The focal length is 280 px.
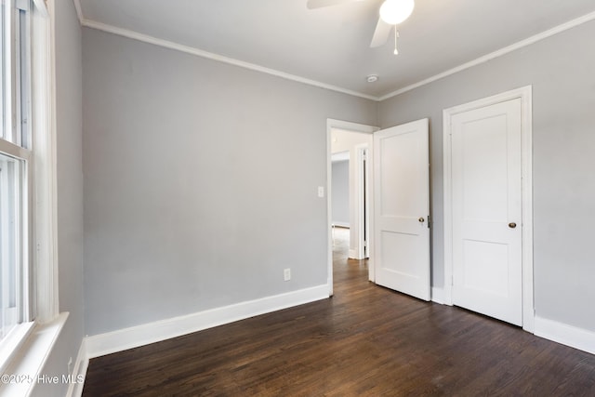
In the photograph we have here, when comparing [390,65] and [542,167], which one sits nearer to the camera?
[542,167]

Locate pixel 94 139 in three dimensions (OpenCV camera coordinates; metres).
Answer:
(-1.59, -0.46, 2.15)

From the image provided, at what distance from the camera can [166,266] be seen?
95.1 inches

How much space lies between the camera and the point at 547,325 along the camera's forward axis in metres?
2.36

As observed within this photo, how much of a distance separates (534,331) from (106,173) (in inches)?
152

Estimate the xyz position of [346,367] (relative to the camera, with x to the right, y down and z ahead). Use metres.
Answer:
(0.35, 1.22, 1.98)

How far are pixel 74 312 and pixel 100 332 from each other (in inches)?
20.3

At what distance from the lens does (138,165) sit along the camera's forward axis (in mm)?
2316

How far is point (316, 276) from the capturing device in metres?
3.31

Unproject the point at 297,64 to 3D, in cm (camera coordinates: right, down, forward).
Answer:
(0, -140, 287)

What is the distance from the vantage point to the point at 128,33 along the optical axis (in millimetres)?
2268

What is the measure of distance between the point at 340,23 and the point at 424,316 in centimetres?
283

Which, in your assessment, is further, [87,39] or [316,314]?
[316,314]

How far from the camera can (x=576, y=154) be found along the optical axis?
221 centimetres

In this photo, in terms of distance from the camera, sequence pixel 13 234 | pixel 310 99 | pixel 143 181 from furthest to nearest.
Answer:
pixel 310 99 → pixel 143 181 → pixel 13 234

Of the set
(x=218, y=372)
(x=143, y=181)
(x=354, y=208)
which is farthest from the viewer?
(x=354, y=208)

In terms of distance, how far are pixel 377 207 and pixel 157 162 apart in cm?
273

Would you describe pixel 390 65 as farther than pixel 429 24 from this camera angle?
Yes

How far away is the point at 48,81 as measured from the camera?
126 cm

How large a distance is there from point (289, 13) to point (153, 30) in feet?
3.73

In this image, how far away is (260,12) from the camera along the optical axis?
206 cm

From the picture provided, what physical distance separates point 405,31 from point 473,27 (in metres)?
0.54

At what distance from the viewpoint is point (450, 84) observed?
10.0 ft
